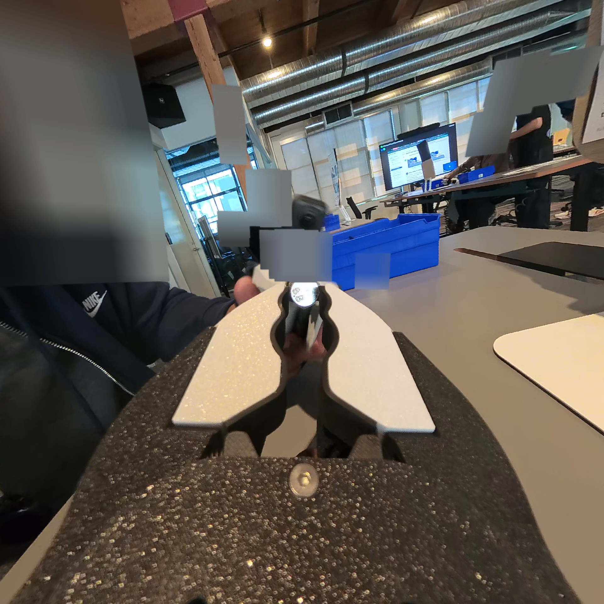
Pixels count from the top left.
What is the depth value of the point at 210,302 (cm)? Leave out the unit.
40.1
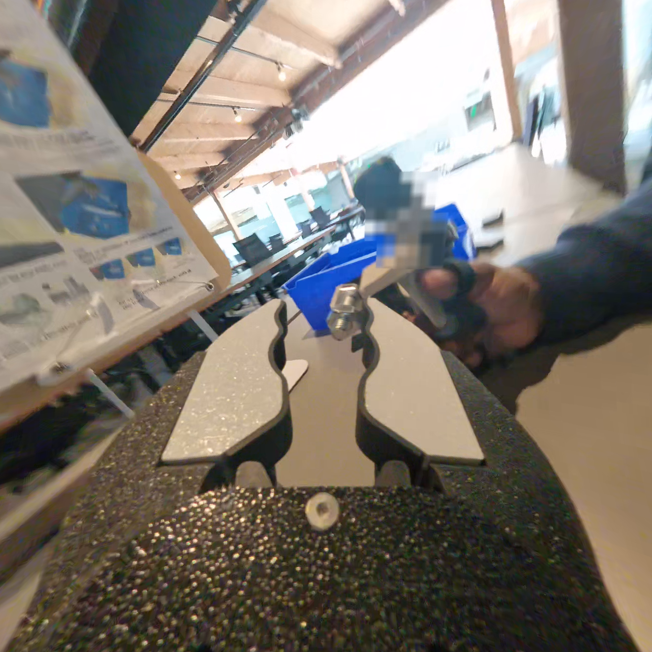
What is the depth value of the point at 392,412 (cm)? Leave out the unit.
7.2
